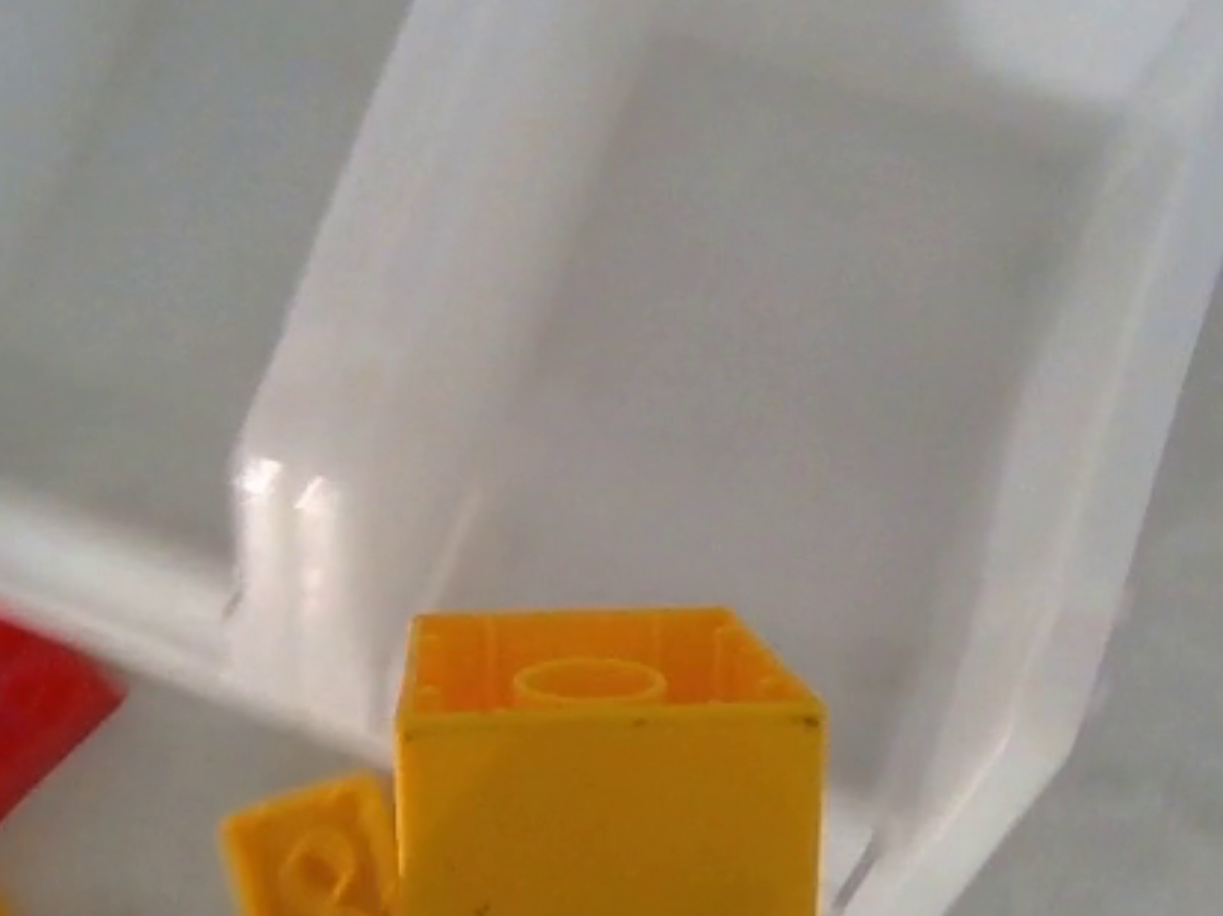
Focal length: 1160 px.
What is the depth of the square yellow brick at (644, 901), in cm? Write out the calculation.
Actual size ≈ 3.1 cm
Opposite edges: (394, 901), (816, 901)
Size in pixels = 816 − 394 = 422 px
Distance from the camera = focal length × actual size / size in pixels = 1160 × 3.1 / 422 = 8.5 cm
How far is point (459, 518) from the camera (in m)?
0.243
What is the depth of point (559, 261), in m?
0.253
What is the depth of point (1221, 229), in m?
0.171
